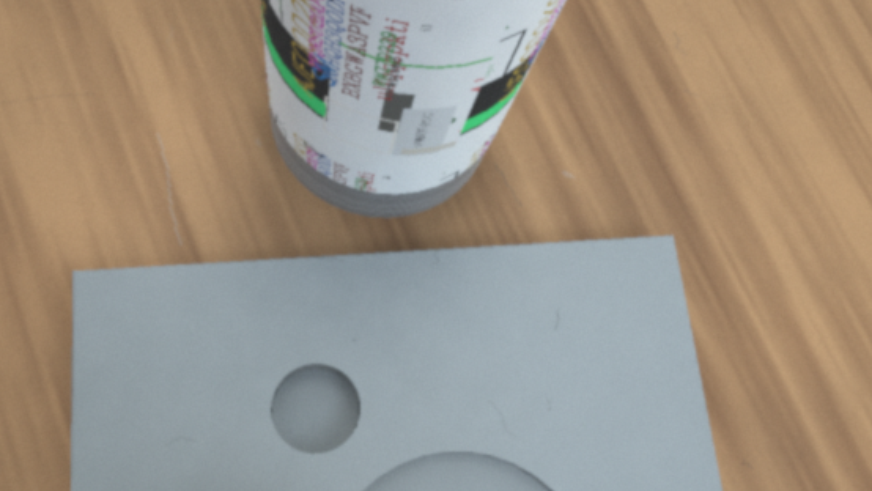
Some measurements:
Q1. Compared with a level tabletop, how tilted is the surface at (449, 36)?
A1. 90 deg

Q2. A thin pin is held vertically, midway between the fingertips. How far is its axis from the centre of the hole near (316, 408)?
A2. 1.2 in

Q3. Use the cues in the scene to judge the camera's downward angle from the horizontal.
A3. 71 deg

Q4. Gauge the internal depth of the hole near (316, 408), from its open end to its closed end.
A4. 0.3 in

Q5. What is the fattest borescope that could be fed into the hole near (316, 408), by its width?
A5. 0.7 in

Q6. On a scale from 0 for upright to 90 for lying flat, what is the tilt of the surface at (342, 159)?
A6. 0 deg

